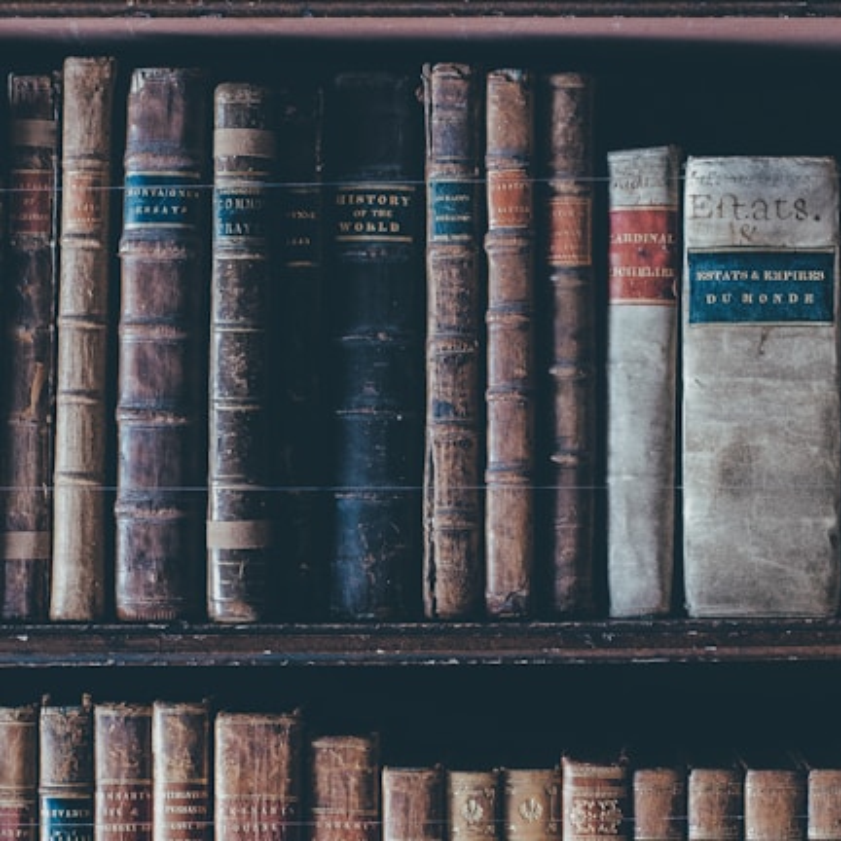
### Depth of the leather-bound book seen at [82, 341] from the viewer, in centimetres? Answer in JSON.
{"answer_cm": 134}

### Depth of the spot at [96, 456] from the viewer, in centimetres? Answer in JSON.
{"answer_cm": 134}

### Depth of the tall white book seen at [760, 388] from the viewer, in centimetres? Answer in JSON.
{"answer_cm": 134}

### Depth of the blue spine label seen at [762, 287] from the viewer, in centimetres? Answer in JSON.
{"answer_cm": 134}

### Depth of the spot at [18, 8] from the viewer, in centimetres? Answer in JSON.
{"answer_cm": 131}

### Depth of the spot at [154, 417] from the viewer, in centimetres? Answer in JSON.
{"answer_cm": 133}

